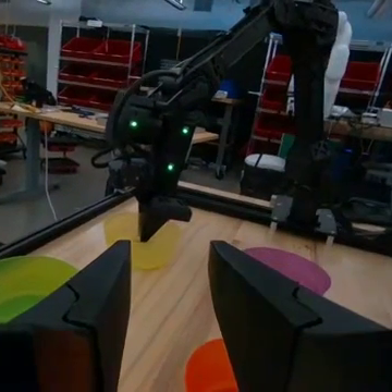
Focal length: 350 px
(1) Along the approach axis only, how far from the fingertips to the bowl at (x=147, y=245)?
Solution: Roughly 36.9 centimeters.
